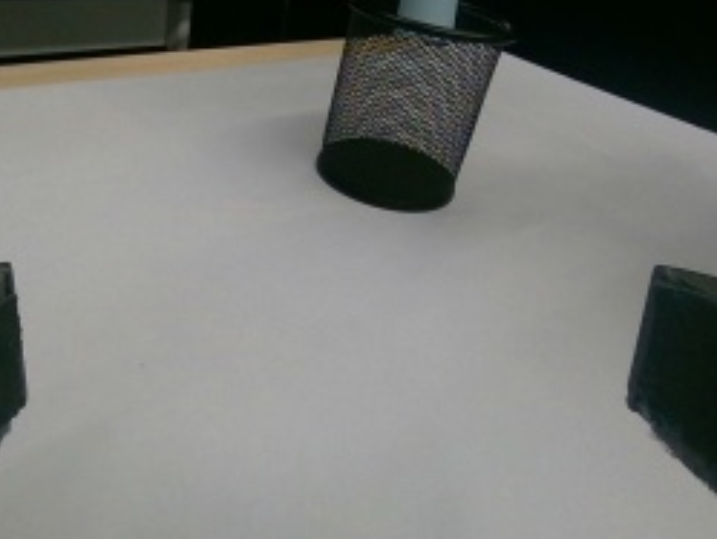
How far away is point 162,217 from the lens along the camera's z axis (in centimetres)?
28.9

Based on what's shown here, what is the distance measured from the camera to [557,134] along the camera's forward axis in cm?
52.3

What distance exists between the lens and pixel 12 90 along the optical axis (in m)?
0.361

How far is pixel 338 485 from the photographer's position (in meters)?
0.194

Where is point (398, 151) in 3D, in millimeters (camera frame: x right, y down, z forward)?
(20, -62, 331)

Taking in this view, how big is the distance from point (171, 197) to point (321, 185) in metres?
0.089

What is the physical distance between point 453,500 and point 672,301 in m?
0.129

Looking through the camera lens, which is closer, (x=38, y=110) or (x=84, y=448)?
(x=84, y=448)

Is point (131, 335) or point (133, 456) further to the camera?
point (131, 335)

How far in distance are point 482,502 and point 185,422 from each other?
0.316ft

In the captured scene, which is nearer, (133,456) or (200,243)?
(133,456)

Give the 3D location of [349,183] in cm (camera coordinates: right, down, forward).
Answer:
(-0.6, -4.8, 34.8)

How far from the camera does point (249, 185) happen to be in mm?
336

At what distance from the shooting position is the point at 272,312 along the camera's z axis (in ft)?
0.831

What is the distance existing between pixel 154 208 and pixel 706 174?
17.03 inches

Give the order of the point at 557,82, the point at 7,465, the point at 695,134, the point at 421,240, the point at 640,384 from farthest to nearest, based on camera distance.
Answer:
the point at 557,82 → the point at 695,134 → the point at 421,240 → the point at 7,465 → the point at 640,384

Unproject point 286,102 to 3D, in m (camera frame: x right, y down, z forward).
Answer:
(-0.053, -0.123, 0.452)

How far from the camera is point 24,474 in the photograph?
167 mm

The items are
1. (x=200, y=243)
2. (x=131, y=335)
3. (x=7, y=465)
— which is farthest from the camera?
(x=200, y=243)

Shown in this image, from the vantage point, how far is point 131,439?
0.611ft

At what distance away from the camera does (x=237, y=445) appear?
195mm

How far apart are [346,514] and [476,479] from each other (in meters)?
0.048

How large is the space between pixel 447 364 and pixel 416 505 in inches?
2.77
